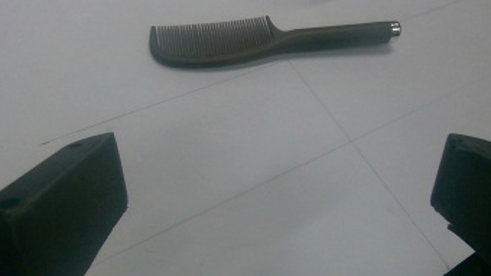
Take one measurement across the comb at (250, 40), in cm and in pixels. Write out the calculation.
Actual span ≈ 21.5 cm
Endpoints: (150, 49), (401, 27)
Span in the image = √((401 − 150)² + (49 − 27)²) = 252 px
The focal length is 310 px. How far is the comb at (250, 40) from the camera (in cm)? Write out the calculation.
Depth = focal length × actual span ÷ span in the image = 310 × 21.5 ÷ 252 = 26.4 cm
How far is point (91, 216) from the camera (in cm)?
7.4
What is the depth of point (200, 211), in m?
0.195
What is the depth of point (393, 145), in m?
0.237
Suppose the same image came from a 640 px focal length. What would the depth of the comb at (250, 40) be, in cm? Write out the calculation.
Depth = focal length × actual span ÷ span in the image = 640 × 21.5 ÷ 252 = 54.6 cm
